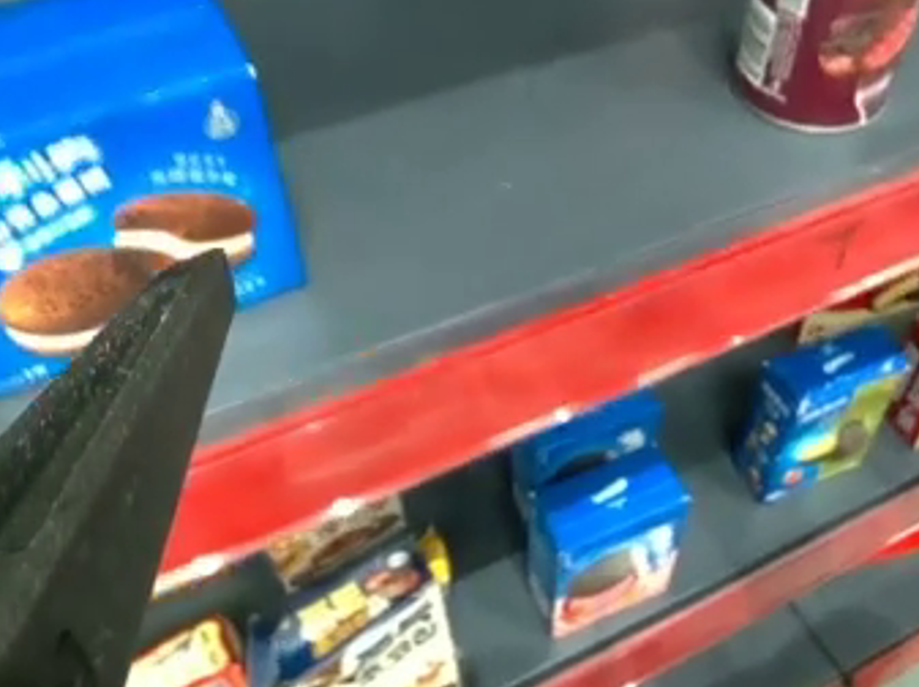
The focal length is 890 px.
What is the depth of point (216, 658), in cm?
55.5
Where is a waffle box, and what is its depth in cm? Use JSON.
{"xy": [824, 393], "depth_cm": 63.5}
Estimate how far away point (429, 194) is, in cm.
34.3
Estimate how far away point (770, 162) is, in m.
0.35
